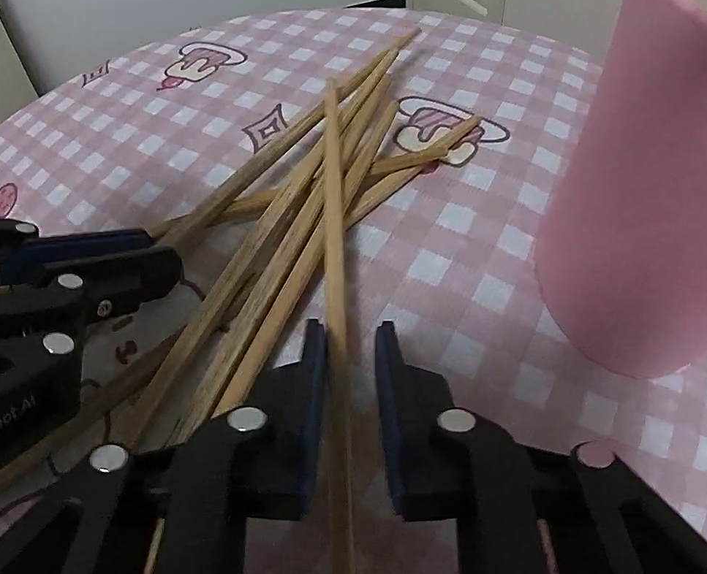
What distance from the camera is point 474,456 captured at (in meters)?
0.074

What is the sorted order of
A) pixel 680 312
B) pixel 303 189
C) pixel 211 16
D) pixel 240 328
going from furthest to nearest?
pixel 211 16 → pixel 303 189 → pixel 240 328 → pixel 680 312

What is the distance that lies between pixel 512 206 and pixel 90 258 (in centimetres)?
14.9

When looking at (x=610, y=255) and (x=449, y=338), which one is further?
(x=449, y=338)

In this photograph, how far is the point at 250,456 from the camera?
7.6 cm

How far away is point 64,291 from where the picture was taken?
0.097m

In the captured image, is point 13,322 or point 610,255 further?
point 610,255

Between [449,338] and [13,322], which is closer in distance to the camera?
[13,322]

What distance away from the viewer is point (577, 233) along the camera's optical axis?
117 millimetres

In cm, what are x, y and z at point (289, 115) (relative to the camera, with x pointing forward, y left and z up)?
(20.1, 3.0, 8.0)

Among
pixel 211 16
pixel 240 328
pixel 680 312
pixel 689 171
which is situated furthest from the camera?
pixel 211 16

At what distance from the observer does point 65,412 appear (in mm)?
81

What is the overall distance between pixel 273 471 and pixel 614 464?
2.38 inches

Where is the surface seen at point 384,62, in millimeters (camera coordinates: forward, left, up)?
(193, -15, 105)

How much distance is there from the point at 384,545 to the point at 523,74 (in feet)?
0.736

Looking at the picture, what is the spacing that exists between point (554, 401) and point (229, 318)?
10.7 cm

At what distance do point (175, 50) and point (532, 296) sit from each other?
256mm

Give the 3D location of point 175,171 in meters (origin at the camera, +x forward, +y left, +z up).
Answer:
(0.186, 0.080, 0.050)

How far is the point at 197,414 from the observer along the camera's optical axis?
0.123 meters

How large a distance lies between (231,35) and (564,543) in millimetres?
300

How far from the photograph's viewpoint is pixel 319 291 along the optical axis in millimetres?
151

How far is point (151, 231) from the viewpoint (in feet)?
0.542

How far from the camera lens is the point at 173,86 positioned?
0.731ft
